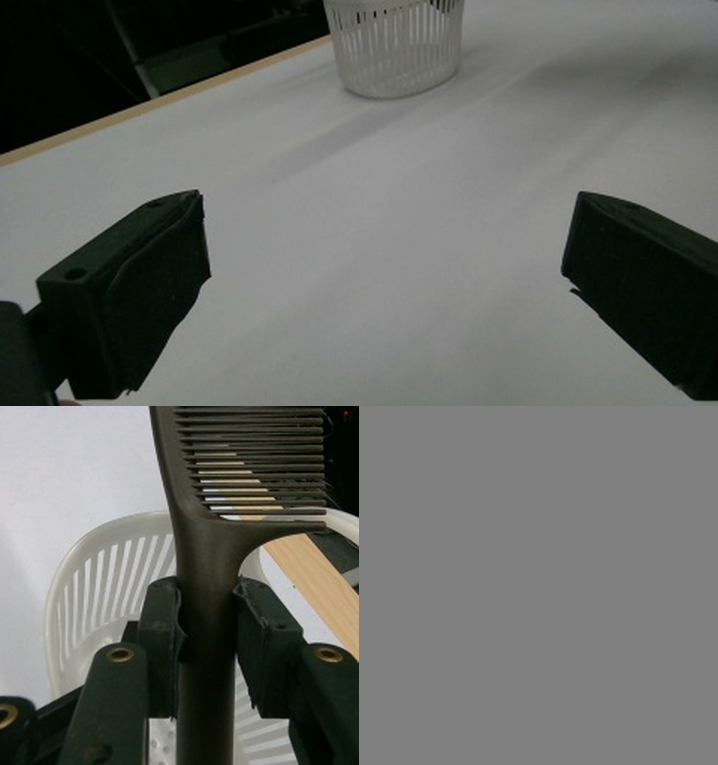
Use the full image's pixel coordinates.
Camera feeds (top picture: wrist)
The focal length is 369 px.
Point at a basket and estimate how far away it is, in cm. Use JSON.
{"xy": [398, 44], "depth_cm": 31.3}
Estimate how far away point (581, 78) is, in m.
0.339
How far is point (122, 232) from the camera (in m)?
0.071
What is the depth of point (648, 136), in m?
0.260
